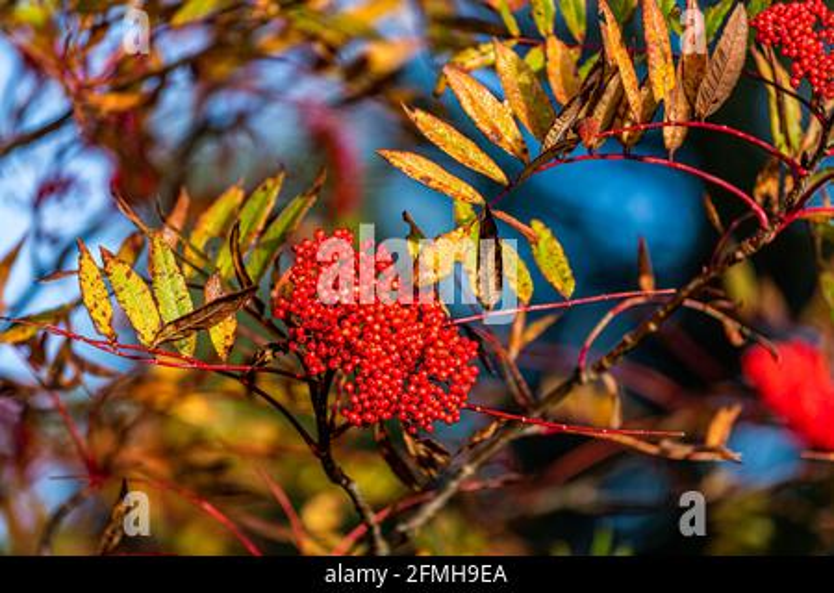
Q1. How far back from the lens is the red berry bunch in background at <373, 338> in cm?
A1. 61.6

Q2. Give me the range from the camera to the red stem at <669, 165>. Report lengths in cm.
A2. 63.8

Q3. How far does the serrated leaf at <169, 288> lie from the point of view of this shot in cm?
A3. 64.2

